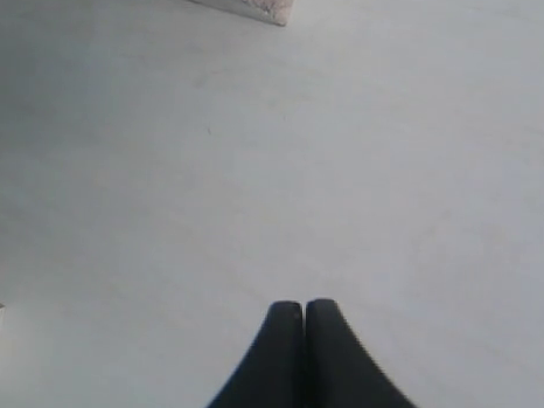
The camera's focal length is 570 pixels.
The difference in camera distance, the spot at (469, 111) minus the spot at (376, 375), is 0.109m.
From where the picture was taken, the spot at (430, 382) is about 0.207m away.
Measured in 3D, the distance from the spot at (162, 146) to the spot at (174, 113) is 0.014m.
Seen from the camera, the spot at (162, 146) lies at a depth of 0.239m.
